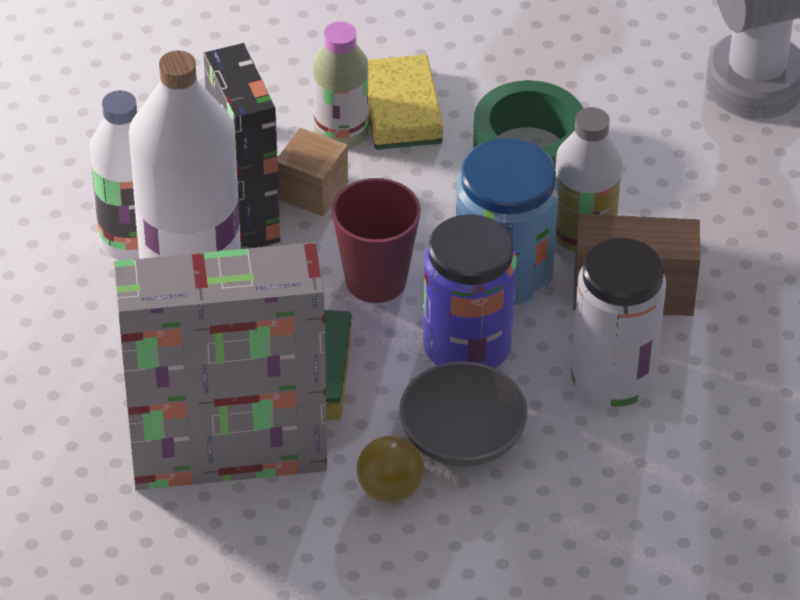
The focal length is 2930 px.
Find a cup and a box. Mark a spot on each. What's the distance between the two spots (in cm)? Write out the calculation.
Cup: pixel (376, 236), depth ≈ 263.7 cm
Box: pixel (224, 364), depth ≈ 237.1 cm
Gap across the image ≈ 16.3 cm
Depth gap = 263.7 - 237.1 = 26.6 cm
Total distance = √(gap across the image² + depth gap²) = √(16.3² + 26.6²) = 31.2 cm
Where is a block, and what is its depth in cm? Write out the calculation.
Location: (312, 171)
Edge pixels: (298, 207), (325, 137)
Size in the image = √((325 - 298)² + (207 - 137)²) = 75 px
True size ≈ 6.9 cm
Distance from the camera = focal length · true size / size in the image = 2930 · 6.9 / 75 = 269.6 cm
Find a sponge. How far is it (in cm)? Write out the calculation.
Location: (403, 103)
Edge pixels: (368, 105), (436, 98)
Size in the image = √((436 - 368)² + (105 - 98)²) = 68 px
True size ≈ 6.5 cm
Distance from the camera = focal length · true size / size in the image = 2930 · 6.5 / 68 = 280.1 cm
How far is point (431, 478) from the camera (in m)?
2.49
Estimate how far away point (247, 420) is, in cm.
242.7
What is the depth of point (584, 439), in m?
2.52
